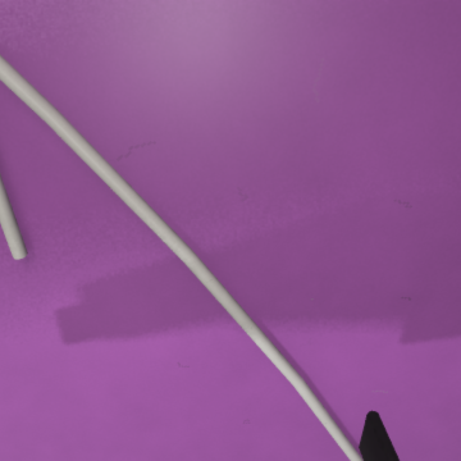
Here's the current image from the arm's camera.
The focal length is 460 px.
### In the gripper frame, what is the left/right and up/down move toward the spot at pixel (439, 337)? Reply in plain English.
You'd go 3.7 inches to the right and 0.1 inches up.

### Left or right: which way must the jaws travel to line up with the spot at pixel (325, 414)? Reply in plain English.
The spot at pixel (325, 414)? right.

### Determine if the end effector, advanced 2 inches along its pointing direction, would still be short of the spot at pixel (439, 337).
No

